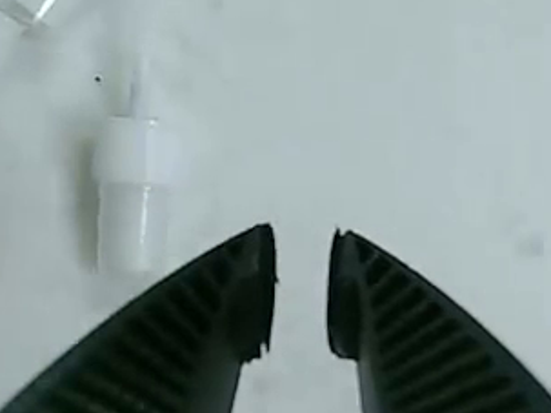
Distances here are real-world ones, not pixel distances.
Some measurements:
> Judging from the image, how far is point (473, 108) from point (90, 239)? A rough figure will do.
122 mm
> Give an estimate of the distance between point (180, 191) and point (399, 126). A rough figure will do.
69 mm
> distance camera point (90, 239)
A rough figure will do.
229 mm
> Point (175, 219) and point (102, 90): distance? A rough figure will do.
41 mm
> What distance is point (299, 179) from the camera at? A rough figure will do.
241 mm
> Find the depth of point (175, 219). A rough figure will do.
234 mm
